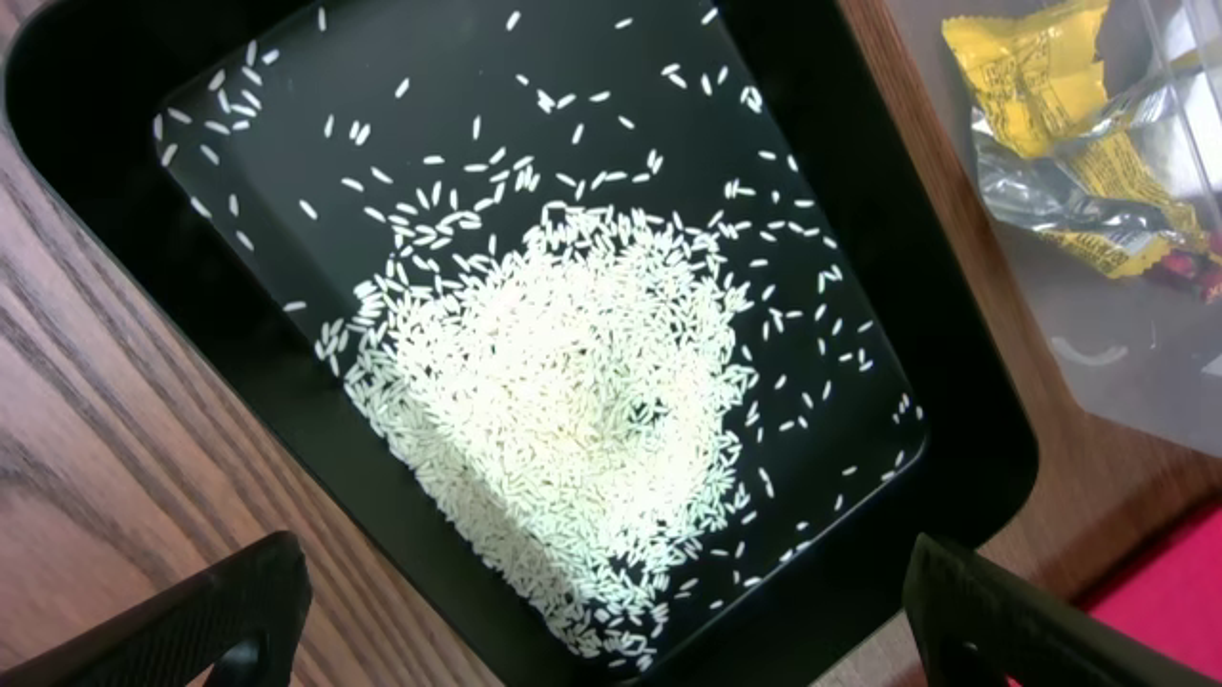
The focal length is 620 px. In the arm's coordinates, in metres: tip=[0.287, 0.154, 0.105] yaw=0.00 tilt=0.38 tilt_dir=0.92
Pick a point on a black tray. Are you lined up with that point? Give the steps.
Black tray: at (117, 50)
Going straight down, the gripper lands at: (527, 396)
Offset right in the image ≈ -0.098 m
Offset up in the image ≈ 0.094 m
Image right, in the arm's axes = (cos(yaw), sin(yaw)) = (cos(0.00), sin(0.00)) = (1.000, 0.000)
Image up, in the arm's axes = (-sin(yaw), cos(yaw)) = (0.000, 1.000)
Move = offset right * image right + offset up * image up = -0.098 * (1.000, 0.000) + 0.094 * (0.000, 1.000) = (-0.098, 0.094) m
Goal = tip + move = (0.287, 0.154) + (-0.098, 0.094) = (0.189, 0.248) m
Length of the move = sqrt((-0.098)^2 + 0.094^2) = 0.136 m
Lined up (within 0.02 m)? 0.136 >= 0.02, so no
